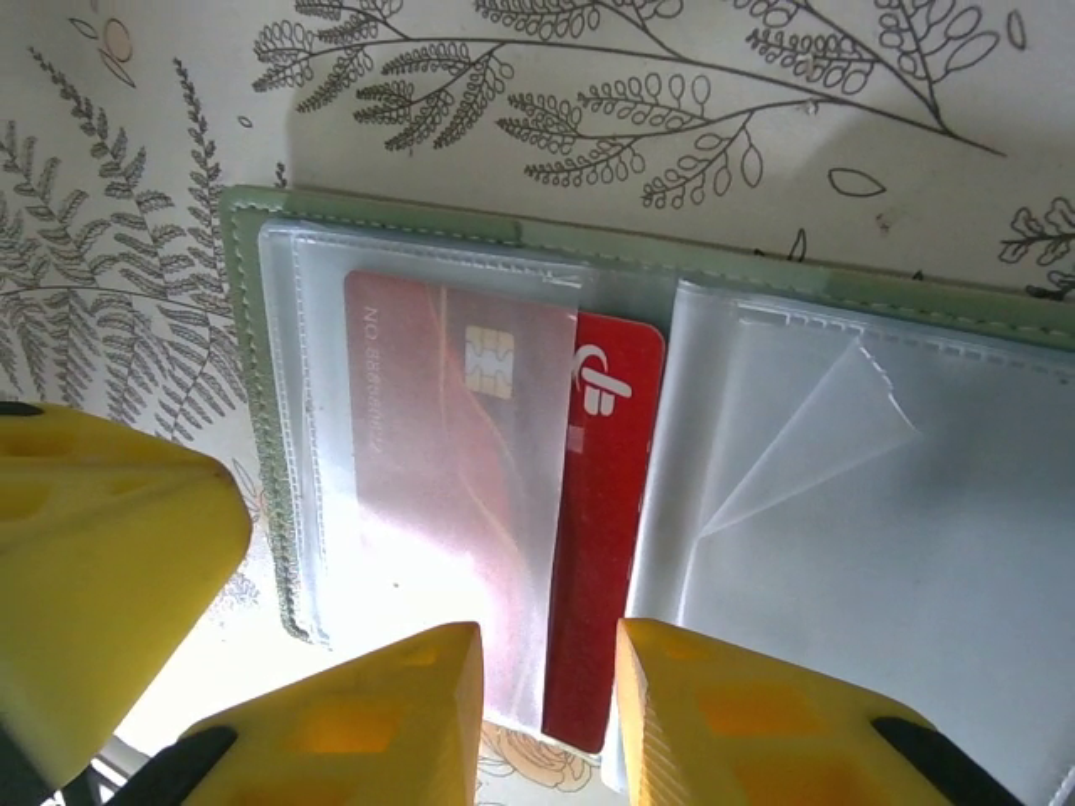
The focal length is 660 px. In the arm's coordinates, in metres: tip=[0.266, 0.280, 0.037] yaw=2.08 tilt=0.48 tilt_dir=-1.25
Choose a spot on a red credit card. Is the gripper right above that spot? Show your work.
Red credit card: pixel (617, 351)
Going straight down, the gripper lands at: (599, 582)
Offset right in the image ~ 0.003 m
Offset up in the image ~ 0.040 m
Image right, in the arm's axes = (cos(yaw), sin(yaw)) = (cos(2.08), sin(2.08)) = (-0.487, 0.873)
Image up, in the arm's axes = (-sin(yaw), cos(yaw)) = (-0.873, -0.487)
Move = offset right * image right + offset up * image up = 0.003 * (-0.487, 0.873) + 0.040 * (-0.873, -0.487) = (-0.036, -0.017) m
Goal = tip + move = (0.266, 0.280) + (-0.036, -0.017) = (0.230, 0.263) m
Distance to move = sqrt((-0.036)**2 + (-0.017)**2) = 0.040 m
Lined up (within 0.02 m)? 0.040 >= 0.02, so no
